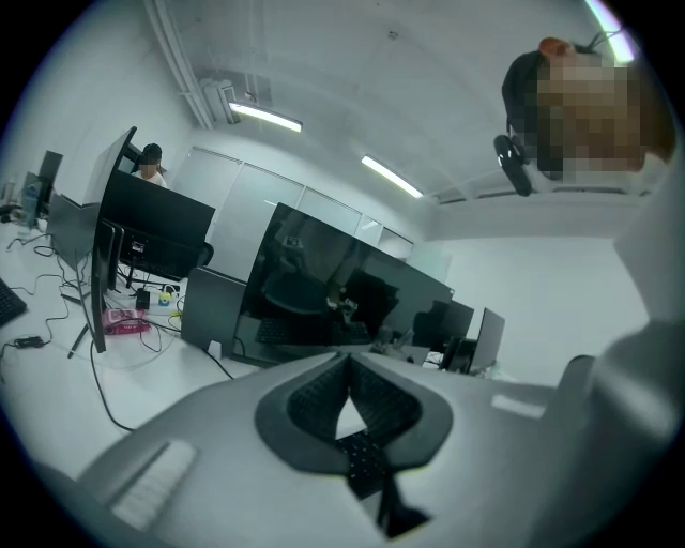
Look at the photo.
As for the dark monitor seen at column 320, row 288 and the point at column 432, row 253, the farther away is the point at column 432, row 253.
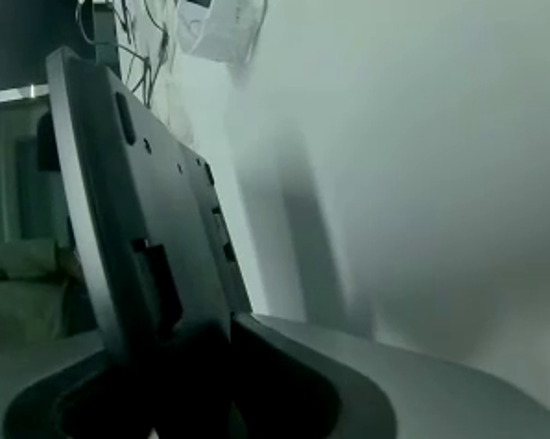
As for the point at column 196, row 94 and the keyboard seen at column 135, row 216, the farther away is the point at column 196, row 94.
